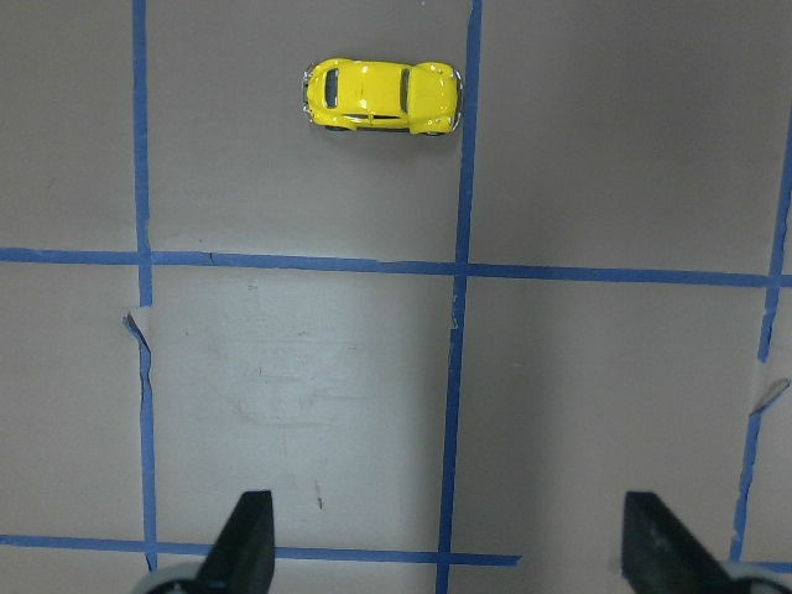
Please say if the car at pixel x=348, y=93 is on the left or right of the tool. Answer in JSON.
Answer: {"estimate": "left"}
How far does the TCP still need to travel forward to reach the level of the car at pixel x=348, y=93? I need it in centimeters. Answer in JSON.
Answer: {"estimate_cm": 25.2}
